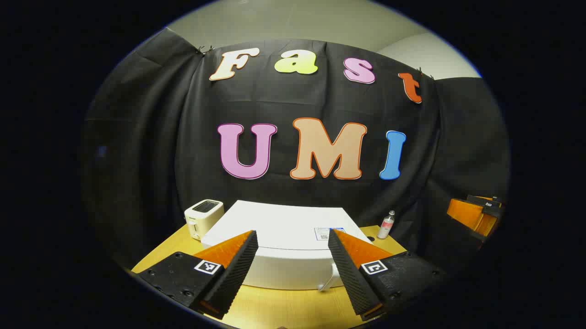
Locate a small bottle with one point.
(386, 225)
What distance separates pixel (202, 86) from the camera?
64.4 cm
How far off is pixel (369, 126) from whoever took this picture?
61.3 cm
